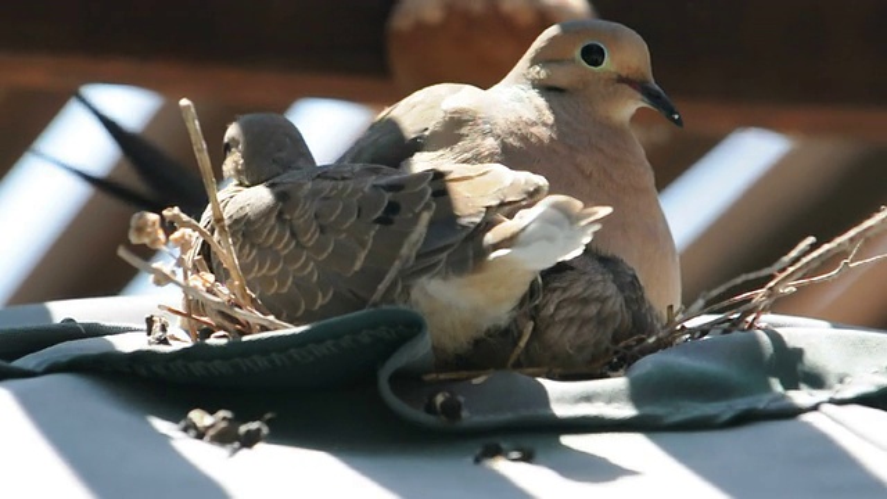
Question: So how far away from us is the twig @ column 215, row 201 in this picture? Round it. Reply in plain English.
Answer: 0.80 metres, roughly.

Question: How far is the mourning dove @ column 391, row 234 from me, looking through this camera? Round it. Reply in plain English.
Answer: 0.82 metres from the camera.

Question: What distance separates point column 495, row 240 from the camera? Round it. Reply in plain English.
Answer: 0.81 metres from the camera.

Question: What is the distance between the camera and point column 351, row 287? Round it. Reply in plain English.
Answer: Somewhere near 0.83 metres.

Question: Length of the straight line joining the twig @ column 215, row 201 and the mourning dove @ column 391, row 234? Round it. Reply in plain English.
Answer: ~0.06 metres

